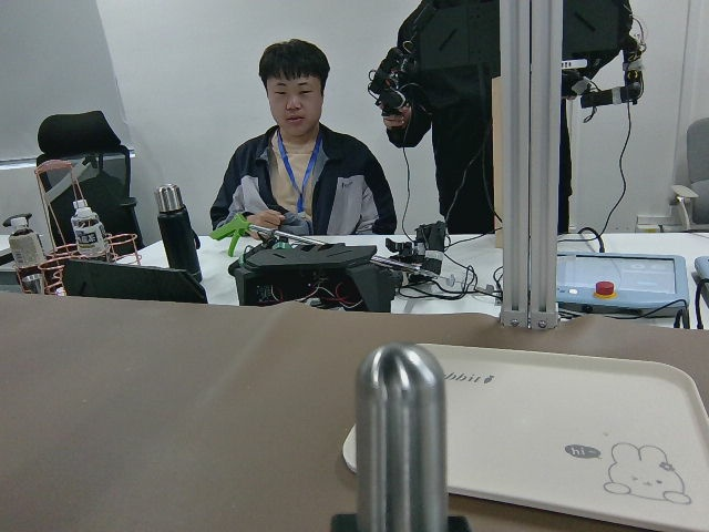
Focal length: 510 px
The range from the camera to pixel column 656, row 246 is 115 cm.
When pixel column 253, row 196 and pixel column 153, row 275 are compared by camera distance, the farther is pixel column 253, row 196.
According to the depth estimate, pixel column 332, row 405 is 55 cm from the camera.
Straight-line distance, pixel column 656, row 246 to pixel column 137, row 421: 111 cm.
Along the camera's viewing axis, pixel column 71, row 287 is 106 cm out.
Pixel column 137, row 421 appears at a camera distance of 56 cm.
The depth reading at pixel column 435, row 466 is 10 cm.
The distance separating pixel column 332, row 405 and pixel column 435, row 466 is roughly 46 cm.
